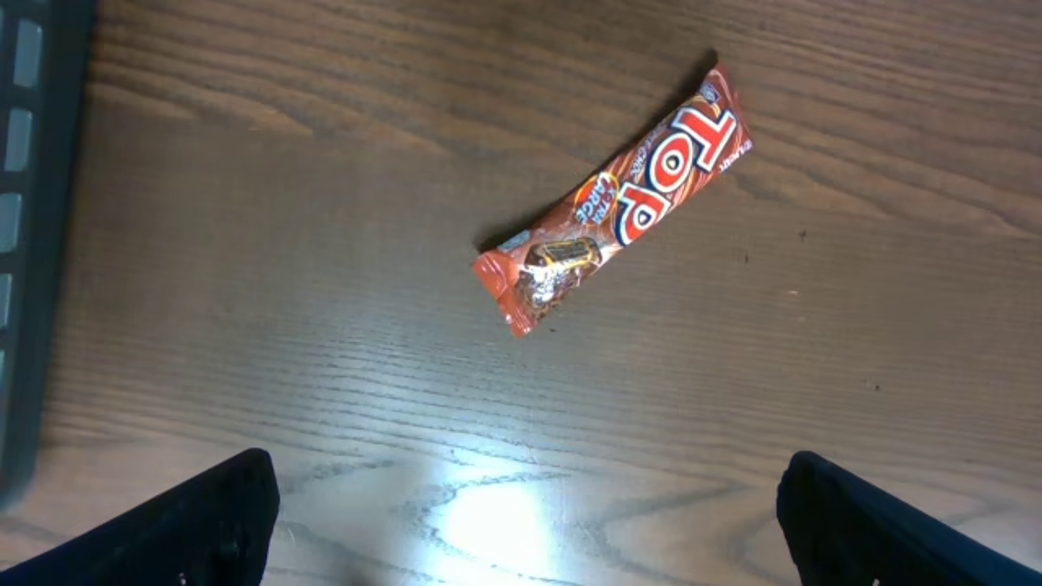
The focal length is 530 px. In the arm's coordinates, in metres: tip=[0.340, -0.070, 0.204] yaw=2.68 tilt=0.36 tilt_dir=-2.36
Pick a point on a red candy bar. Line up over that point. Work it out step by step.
Red candy bar: at (544, 261)
Spot straight below the gripper: (479, 310)
Error right in the image ≈ 0.034 m
Error up in the image ≈ 0.029 m
Image right, in the arm's axes = (cos(yaw), sin(yaw)) = (cos(2.68), sin(2.68)) = (-0.895, 0.445)
Image up, in the arm's axes = (-sin(yaw), cos(yaw)) = (-0.445, -0.895)
Move = error right × image right + error up × image up = 0.034 × (-0.895, 0.445) + 0.029 × (-0.445, -0.895) = (-0.043, -0.011) m
New position = tip + move = (0.340, -0.070) + (-0.043, -0.011) = (0.297, -0.081) m
Length of the move = √((-0.043)² + (-0.011)²) = 0.044 m
Lined up already (within 0.02 m)? 0.044 ≥ 0.02, so no
